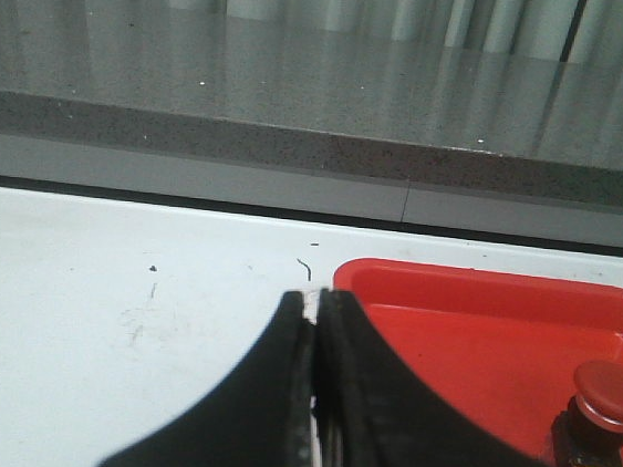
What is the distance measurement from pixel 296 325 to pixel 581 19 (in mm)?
1192

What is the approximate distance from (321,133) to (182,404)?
277 millimetres

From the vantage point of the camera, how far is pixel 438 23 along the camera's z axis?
1086 millimetres

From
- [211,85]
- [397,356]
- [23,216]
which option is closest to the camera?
[397,356]

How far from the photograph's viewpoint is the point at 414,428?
71 mm

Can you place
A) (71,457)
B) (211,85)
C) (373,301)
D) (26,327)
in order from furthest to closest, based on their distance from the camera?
(211,85) > (373,301) > (26,327) > (71,457)

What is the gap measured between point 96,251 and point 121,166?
11.1 centimetres

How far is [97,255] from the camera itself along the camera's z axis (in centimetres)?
45.3

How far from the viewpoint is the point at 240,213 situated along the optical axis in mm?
556

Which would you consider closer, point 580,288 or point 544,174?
point 580,288

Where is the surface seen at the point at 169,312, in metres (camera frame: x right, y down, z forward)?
(-0.103, 0.057, 0.400)

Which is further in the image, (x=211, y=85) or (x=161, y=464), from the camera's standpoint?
(x=211, y=85)

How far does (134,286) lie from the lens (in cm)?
42.3

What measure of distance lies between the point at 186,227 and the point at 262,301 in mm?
132

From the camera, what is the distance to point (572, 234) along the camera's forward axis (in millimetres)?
561

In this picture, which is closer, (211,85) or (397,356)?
(397,356)

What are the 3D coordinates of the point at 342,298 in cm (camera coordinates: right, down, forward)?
(0.7, 1.4, 11.7)

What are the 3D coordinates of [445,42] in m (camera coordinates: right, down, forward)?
(0.274, -0.391, 1.094)

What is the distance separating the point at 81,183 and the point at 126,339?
23.7 centimetres

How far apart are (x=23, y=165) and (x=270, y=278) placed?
10.99 inches

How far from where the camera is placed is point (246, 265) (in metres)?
0.467

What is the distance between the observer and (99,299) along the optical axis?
40.3cm

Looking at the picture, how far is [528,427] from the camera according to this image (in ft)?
1.114
